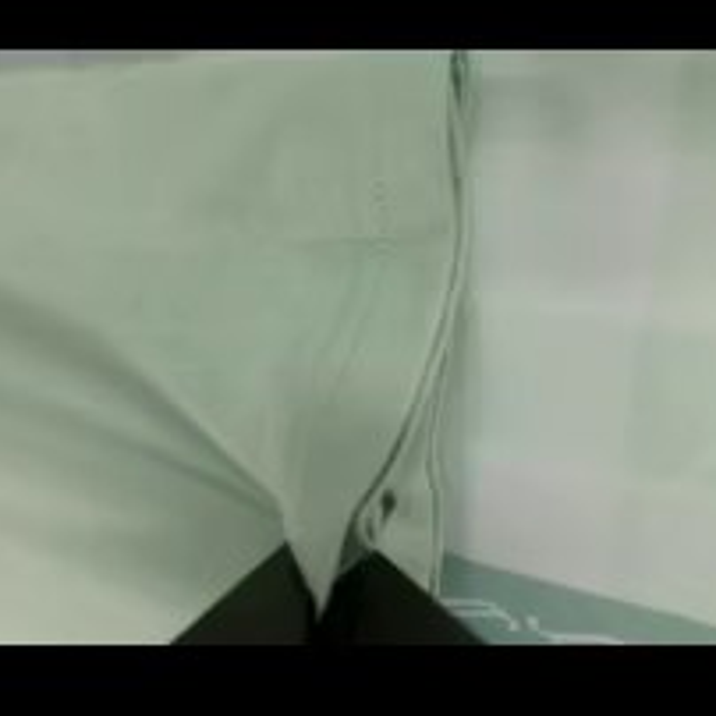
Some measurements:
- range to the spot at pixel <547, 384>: 9 inches
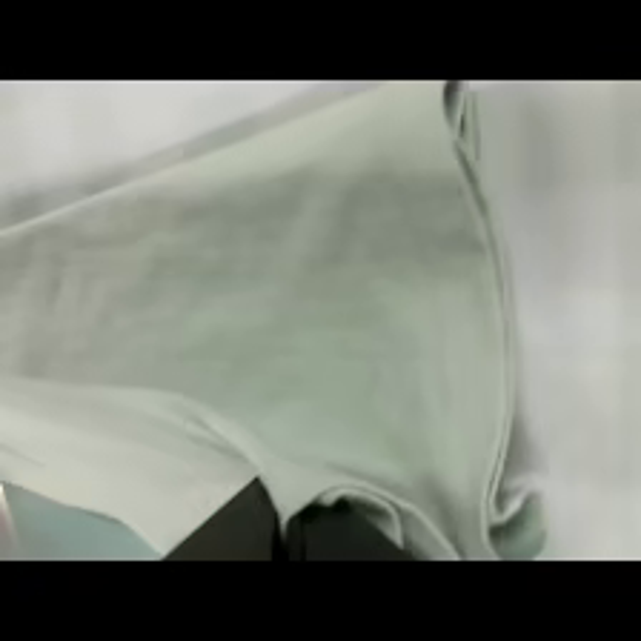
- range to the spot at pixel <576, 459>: 8 inches
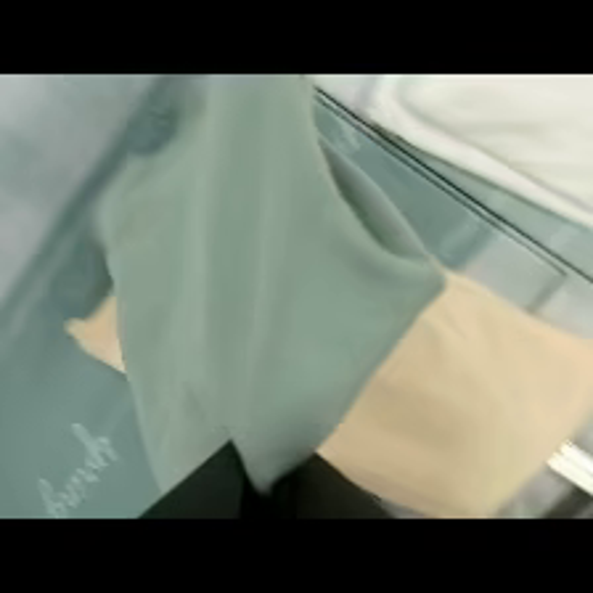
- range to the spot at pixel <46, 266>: 20 inches
